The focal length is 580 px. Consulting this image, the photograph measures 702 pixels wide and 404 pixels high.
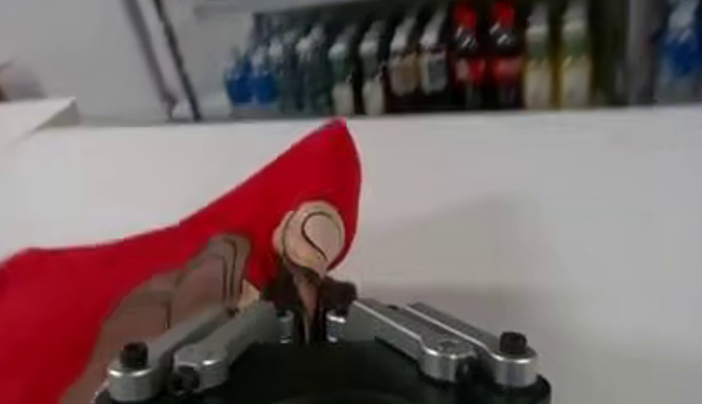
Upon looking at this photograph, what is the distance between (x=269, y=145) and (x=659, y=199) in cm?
29.3

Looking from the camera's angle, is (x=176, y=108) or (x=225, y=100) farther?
(x=176, y=108)

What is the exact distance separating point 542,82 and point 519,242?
97.2 centimetres

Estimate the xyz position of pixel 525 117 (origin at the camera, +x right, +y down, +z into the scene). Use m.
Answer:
(0.130, -0.063, 0.440)

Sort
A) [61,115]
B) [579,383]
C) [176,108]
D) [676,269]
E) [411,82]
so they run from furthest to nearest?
[176,108] > [411,82] > [61,115] > [676,269] > [579,383]

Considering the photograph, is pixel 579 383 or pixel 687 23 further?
pixel 687 23

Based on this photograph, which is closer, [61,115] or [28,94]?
[61,115]

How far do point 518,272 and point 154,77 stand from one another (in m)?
2.219

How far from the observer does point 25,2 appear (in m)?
2.239

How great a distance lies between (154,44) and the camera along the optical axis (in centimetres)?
219.0

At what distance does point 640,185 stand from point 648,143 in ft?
0.152

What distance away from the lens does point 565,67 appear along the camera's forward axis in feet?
3.903

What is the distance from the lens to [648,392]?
0.241 metres

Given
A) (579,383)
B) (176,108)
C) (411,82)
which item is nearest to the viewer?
(579,383)

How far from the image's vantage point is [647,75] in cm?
107.0

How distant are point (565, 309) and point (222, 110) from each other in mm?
1320

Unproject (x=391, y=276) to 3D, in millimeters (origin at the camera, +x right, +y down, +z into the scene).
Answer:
(22, 42, 329)

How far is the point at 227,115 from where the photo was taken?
149.4 cm

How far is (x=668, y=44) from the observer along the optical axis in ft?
3.588

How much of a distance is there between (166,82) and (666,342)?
226.5cm

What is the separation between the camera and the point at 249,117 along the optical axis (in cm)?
147.4

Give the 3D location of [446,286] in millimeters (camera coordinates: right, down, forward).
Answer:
(51, 46, 314)

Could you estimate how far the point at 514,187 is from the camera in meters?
0.374
